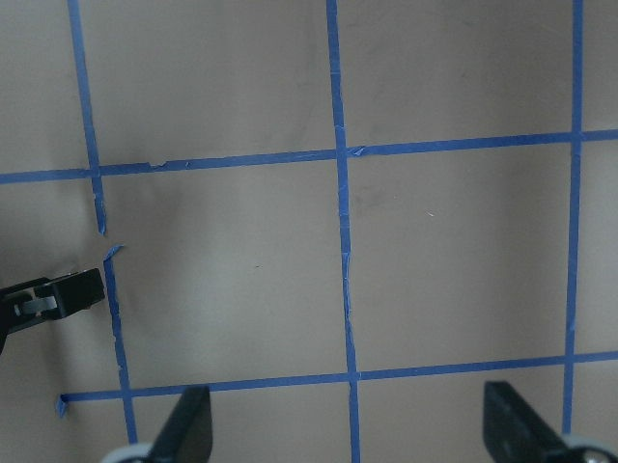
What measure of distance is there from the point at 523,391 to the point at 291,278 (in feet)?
0.951

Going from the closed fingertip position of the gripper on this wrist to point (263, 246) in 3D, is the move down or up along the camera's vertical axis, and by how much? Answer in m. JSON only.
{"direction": "up", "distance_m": 0.044}

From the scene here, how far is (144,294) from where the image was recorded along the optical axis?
466 millimetres

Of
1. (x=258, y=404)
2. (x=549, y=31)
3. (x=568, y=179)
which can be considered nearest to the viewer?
(x=549, y=31)

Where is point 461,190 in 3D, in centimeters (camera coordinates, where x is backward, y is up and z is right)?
(-45.5, 4.3, 15.3)

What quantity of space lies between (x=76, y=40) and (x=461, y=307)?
0.463 metres

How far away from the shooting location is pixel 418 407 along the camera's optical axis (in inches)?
19.64

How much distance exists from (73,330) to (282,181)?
270 millimetres

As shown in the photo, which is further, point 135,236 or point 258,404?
point 258,404

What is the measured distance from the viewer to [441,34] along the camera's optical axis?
0.426 meters

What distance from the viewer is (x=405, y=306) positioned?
0.476 metres

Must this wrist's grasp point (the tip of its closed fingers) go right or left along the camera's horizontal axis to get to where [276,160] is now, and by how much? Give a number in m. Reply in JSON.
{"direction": "left", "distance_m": 0.046}

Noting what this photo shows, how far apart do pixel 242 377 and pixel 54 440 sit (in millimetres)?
223

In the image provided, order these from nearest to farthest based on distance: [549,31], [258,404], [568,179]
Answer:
1. [549,31]
2. [568,179]
3. [258,404]

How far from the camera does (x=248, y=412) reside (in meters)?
0.494

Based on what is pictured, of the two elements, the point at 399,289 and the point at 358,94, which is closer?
the point at 358,94

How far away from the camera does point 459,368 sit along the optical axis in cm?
49.1

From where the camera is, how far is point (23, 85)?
16.71 inches

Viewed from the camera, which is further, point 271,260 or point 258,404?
point 258,404

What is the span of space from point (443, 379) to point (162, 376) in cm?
30.6

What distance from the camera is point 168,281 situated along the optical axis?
46.4cm

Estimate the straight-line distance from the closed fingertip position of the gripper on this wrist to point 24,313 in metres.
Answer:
0.278

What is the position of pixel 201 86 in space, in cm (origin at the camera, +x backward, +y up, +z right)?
(-42.9, 14.0, -10.4)

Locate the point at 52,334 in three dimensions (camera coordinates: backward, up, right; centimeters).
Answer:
(-47.2, -10.7, -27.2)

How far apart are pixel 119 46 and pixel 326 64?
19.6 cm

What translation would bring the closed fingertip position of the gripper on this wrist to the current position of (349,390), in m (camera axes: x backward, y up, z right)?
(-0.332, -0.115, 0.030)

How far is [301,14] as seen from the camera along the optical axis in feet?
1.377
